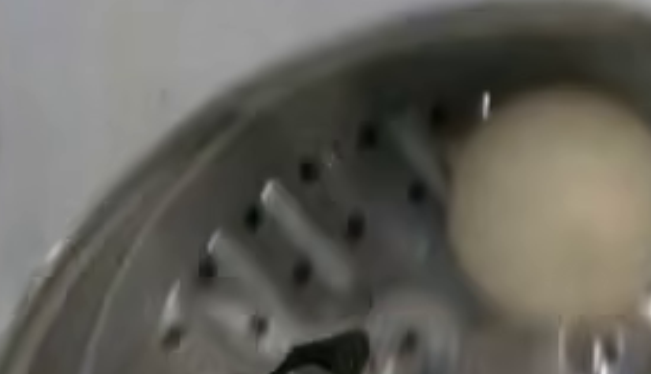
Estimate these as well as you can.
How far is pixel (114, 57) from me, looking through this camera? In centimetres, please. 40.8 cm
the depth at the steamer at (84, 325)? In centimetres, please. 25.1 cm
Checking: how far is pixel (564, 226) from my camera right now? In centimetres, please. 21.6 cm
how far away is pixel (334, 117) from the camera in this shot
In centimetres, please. 25.6 cm
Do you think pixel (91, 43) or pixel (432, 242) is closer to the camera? pixel (432, 242)
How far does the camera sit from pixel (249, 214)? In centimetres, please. 26.4 cm
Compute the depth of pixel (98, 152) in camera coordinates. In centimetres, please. 41.6 cm
